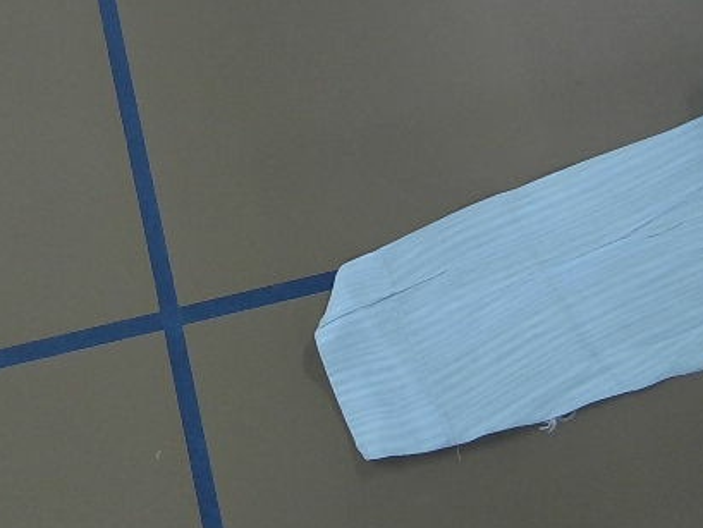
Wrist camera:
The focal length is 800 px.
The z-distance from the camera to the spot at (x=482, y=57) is 0.464 m.
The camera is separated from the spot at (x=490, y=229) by 0.445 m.
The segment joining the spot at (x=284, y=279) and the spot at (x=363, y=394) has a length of 0.075 m.
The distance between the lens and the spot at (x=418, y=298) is 0.436 m.
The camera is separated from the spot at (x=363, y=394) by 0.424 m.
